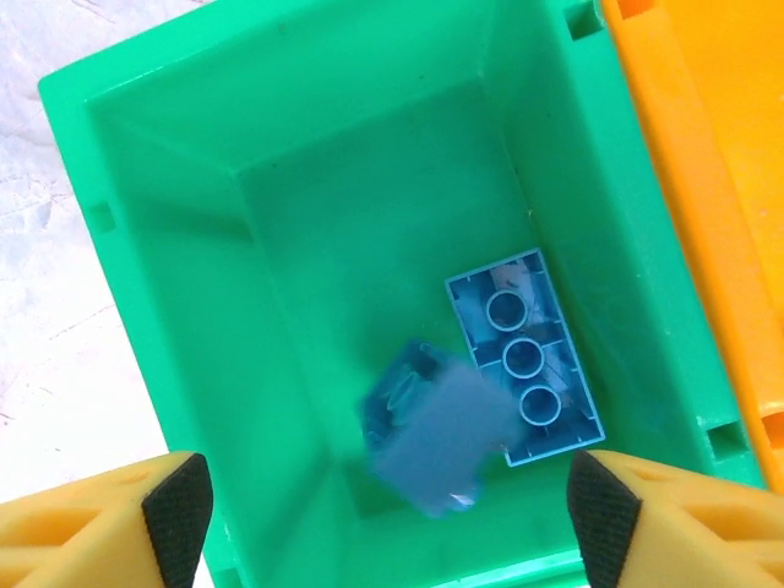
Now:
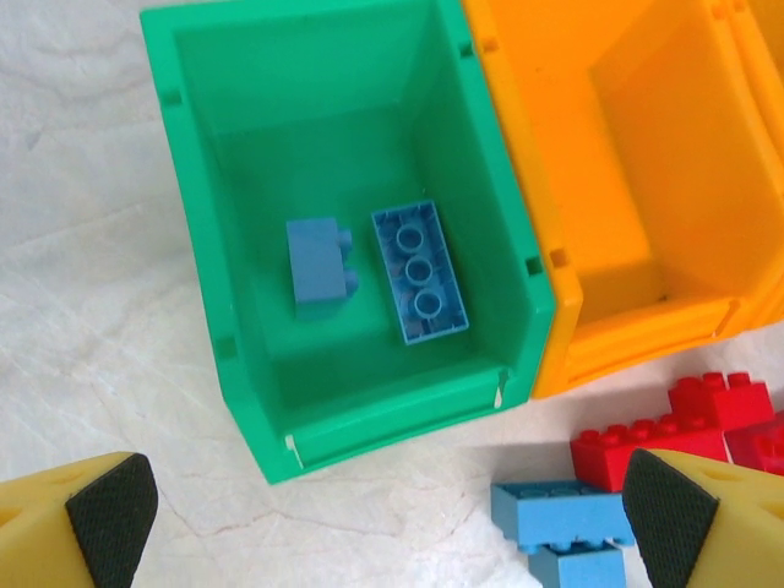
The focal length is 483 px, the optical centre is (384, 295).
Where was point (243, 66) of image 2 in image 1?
[219, 110]
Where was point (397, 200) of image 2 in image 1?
[489, 233]
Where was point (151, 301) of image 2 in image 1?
hidden
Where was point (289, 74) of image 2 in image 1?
[296, 96]
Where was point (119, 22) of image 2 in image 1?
[103, 37]
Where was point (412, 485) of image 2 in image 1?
out of view
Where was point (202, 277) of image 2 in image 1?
hidden
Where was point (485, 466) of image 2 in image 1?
out of view
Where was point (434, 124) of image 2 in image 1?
[534, 133]
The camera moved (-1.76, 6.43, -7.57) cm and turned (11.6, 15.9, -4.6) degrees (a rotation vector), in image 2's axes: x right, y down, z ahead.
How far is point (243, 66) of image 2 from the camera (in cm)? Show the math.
Same point in image 1: (219, 110)
Lens distortion: small
With the camera's turn undone = (219, 110) rotated by (-11.6, -15.9, 4.6) degrees = (79, 179)
Shift in x = 79 - 243 = -164 px
Pixels from centre = 79 - 384 = -305 px
Depth = (focal length * move right - pixels from centre * move ahead) / shift = (483 * (-1.76) - (-305) * (-7.57)) / (-164) = (-850.08 - 2308.85) / (-164) = -3158.93 / (-164) = 19.3 cm
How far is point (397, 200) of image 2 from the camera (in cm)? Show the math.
Same point in image 1: (489, 233)
Lens distortion: small
With the camera's turn undone = (489, 233) rotated by (-11.6, -15.9, 4.6) degrees = (353, 335)
Shift in y = 335 - 200 = 135 px
Pixels from centre = 335 - 295 = 40 px
Depth = (focal length * move down - pixels from centre * move ahead) / shift = (483 * 6.43 - 40 * (-7.57)) / 135 = (3105.69 - (-302.8)) / 135 = 3408.49 / 135 = 25.2 cm
